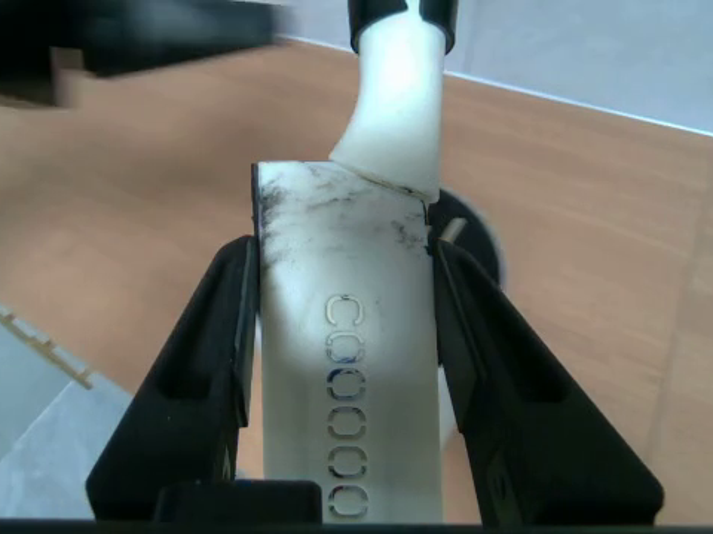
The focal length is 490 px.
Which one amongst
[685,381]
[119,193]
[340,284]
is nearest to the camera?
[340,284]

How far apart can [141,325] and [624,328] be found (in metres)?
0.477

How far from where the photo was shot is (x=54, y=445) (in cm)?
115.4

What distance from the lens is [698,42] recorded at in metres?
0.523

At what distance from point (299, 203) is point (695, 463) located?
0.423m

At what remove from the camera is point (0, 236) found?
23.28 inches

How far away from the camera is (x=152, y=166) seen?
0.661 meters

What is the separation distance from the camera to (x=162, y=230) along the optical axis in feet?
1.907

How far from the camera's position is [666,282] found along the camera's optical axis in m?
0.508

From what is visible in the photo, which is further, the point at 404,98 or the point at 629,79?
the point at 629,79

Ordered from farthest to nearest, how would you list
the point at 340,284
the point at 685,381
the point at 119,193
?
the point at 119,193
the point at 685,381
the point at 340,284

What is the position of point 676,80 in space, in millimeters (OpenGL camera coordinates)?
(344, 202, -558)

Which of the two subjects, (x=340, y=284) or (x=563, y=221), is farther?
(x=563, y=221)

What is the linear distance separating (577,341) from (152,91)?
73.8 centimetres

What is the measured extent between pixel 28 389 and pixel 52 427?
0.163m

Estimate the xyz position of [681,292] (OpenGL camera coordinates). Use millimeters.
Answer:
(312, -25, -500)

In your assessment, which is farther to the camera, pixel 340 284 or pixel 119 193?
pixel 119 193

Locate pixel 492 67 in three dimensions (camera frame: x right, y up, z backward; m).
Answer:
(0.174, 0.259, -0.647)

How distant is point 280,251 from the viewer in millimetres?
127

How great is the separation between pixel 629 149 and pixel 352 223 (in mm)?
585

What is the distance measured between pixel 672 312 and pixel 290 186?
1.578 ft

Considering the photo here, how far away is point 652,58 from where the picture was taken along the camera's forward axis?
1.811 feet

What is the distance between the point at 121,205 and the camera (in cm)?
61.4
